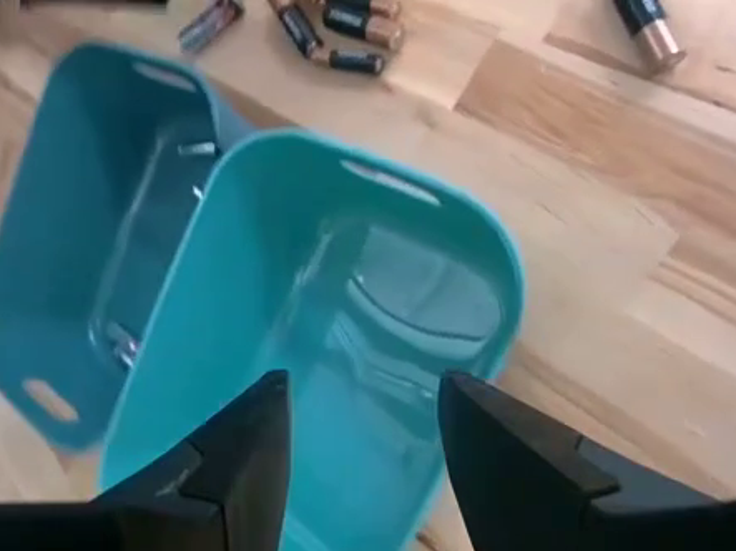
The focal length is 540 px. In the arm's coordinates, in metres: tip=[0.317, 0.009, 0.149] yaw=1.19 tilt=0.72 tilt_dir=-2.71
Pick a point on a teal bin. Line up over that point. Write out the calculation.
Teal bin: at (343, 282)
Going straight down, the gripper lands at: (534, 374)
Offset right in the picture ≈ -0.094 m
Offset up in the picture ≈ 0.047 m
Picture right, in the arm's axes = (cos(yaw), sin(yaw)) = (cos(1.19), sin(1.19)) = (0.372, 0.928)
Picture up, in the arm's axes = (-sin(yaw), cos(yaw)) = (-0.928, 0.372)
Move = offset right · picture right + offset up · picture up = -0.094 · (0.372, 0.928) + 0.047 · (-0.928, 0.372) = (-0.079, -0.070) m
New position = tip + move = (0.317, 0.009) + (-0.079, -0.070) = (0.238, -0.061) m
Length of the move = √((-0.079)² + (-0.070)²) = 0.106 m
Lined up before the move (within 0.02 m)? 0.106 ≥ 0.02, so no
